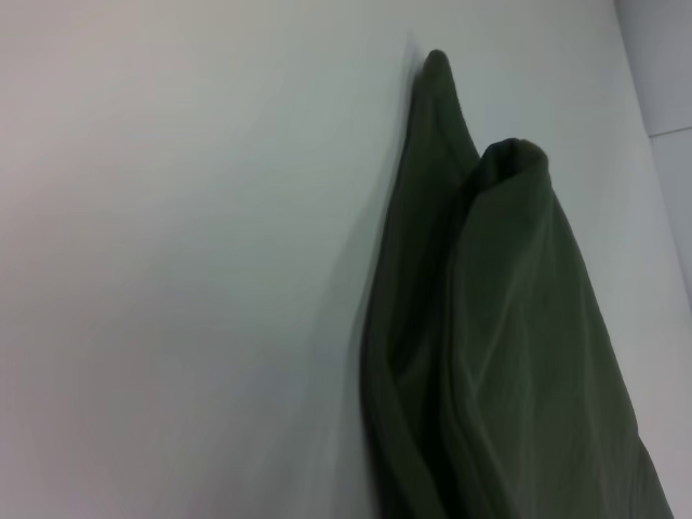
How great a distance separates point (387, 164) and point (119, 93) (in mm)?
116

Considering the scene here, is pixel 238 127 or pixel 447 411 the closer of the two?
pixel 238 127

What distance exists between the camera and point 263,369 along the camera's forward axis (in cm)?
15.9

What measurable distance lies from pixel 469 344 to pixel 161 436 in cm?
13.0

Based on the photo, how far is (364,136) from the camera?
22.0cm

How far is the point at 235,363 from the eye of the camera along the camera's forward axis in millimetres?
150

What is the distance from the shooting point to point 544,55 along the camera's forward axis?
1.509 ft

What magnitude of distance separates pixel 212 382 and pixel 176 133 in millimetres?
55

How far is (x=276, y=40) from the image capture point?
183 millimetres

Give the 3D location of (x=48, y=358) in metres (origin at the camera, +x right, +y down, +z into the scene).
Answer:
(-0.049, 0.016, 0.112)

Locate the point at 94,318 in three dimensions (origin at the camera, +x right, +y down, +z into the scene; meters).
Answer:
(-0.044, 0.010, 0.121)

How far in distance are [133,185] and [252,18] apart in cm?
6.7

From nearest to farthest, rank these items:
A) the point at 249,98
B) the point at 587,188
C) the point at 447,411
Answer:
the point at 249,98, the point at 447,411, the point at 587,188

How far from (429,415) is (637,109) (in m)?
0.759

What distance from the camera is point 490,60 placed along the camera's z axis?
0.352 meters

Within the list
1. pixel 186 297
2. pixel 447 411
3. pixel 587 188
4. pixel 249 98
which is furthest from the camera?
pixel 587 188

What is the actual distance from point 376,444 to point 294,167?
0.086 metres

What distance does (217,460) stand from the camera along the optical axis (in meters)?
0.142

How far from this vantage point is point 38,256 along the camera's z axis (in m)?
0.113

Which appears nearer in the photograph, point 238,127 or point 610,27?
point 238,127

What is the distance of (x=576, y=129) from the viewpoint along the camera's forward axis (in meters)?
0.520

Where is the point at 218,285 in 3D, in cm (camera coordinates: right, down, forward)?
(-2.7, 0.5, 15.0)

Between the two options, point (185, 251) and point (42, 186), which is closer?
point (42, 186)
